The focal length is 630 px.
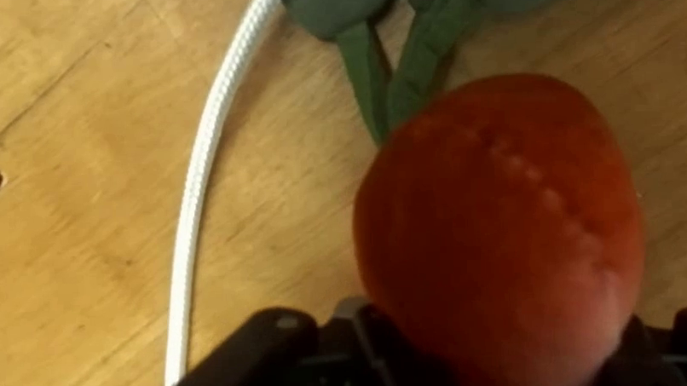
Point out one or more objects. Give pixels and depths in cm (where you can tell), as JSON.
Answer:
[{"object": "white rope", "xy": [207, 131]}, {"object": "turnip plushie", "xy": [502, 216], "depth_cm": 11.3}]

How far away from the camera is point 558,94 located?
12.9 centimetres

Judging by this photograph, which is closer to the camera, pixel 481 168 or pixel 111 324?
pixel 481 168

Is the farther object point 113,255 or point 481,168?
point 113,255

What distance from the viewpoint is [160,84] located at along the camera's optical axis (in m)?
0.188

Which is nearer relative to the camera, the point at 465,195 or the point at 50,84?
the point at 465,195

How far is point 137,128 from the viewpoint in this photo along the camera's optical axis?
0.191 m

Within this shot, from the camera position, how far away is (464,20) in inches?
6.25

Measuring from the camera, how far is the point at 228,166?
0.187 m

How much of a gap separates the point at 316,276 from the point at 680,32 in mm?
116

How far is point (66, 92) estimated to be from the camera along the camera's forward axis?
194 mm

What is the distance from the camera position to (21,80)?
0.646ft

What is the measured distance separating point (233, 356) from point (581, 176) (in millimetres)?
71

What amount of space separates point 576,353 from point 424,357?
0.086 ft

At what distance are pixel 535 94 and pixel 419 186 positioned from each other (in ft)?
0.105

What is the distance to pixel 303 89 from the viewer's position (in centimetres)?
17.9

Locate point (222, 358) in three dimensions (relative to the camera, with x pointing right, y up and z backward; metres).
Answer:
(-0.022, -0.030, -0.111)

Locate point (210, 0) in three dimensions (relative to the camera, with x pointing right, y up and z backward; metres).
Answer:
(-0.038, 0.056, -0.181)
